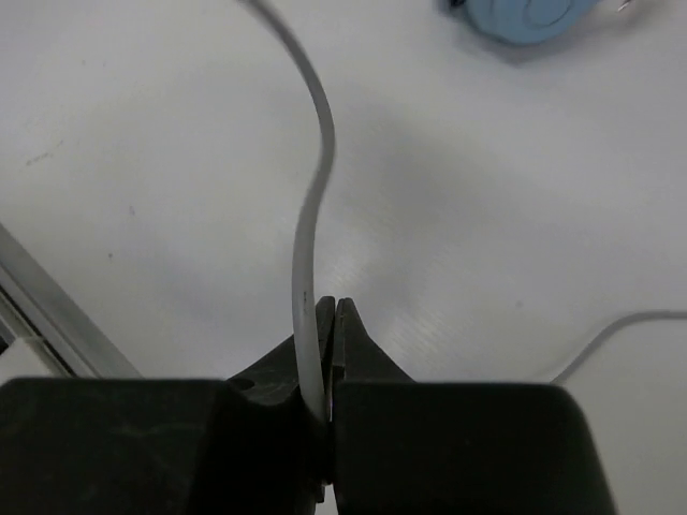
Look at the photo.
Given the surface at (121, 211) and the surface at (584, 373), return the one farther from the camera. surface at (121, 211)
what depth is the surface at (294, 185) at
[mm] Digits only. 323
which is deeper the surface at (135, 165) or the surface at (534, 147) surface at (135, 165)
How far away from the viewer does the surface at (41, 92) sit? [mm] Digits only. 414
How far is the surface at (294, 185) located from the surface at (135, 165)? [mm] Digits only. 149
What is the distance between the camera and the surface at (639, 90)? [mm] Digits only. 293
